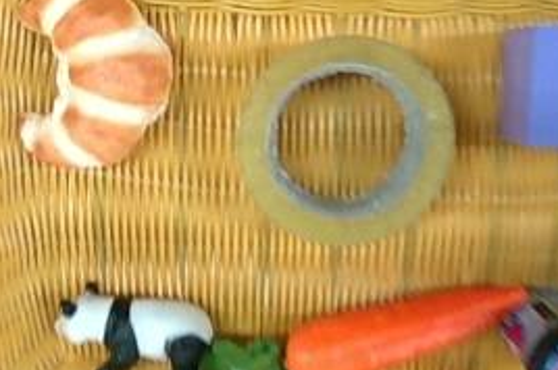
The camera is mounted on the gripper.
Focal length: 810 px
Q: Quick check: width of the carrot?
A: ~3 cm.
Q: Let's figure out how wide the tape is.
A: ~11 cm.
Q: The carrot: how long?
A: ~14 cm.
